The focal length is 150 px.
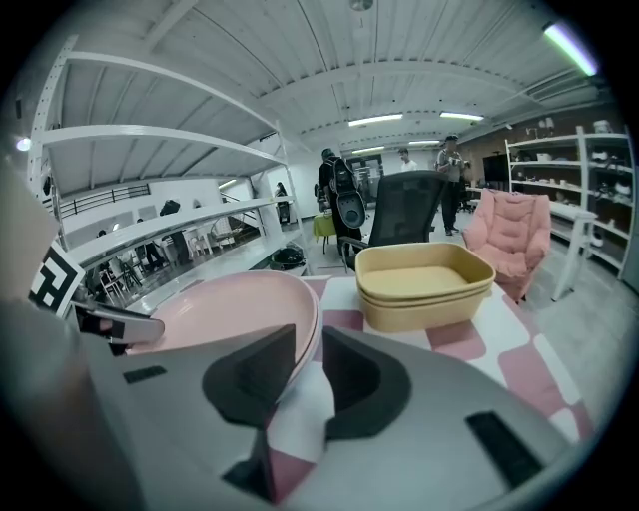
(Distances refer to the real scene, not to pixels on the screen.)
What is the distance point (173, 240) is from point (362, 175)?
19.558 feet

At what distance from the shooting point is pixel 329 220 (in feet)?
7.48

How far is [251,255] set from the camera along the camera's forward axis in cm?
114.7

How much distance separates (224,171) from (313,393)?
172.2 cm

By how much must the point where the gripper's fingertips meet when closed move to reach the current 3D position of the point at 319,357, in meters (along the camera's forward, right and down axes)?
(0.038, 0.016, 0.058)

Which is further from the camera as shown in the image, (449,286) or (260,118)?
(260,118)

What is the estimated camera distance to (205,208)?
2.139 ft

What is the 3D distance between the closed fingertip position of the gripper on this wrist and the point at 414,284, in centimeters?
16.5

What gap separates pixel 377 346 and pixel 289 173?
6.283 feet

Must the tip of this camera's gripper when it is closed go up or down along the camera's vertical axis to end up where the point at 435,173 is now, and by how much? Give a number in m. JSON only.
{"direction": "up", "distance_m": 0.438}

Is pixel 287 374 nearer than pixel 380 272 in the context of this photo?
Yes

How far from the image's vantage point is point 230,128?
111.4 centimetres

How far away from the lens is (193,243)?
352.0 cm

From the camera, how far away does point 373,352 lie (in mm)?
61

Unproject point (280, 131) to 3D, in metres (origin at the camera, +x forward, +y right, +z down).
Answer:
(1.457, -0.362, -1.454)

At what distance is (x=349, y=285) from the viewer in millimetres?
260

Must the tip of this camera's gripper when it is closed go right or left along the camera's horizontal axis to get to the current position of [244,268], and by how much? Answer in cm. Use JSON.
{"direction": "left", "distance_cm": 41.5}

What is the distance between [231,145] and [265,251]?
0.81 meters

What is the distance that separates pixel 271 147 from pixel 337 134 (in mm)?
1982

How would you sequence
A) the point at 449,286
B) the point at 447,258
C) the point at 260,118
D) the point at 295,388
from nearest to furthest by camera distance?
the point at 295,388
the point at 449,286
the point at 447,258
the point at 260,118

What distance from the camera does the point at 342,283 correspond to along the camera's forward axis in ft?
0.89

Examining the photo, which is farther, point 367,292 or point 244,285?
point 244,285

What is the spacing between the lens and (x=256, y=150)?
1.06 m

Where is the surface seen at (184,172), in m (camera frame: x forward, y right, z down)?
(0.915, -1.029, -0.675)

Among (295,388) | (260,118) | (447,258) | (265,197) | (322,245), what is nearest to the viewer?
(295,388)

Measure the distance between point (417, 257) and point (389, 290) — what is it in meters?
0.08

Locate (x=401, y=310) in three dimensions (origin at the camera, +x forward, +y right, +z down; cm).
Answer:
(12.8, 8.8, 5.4)
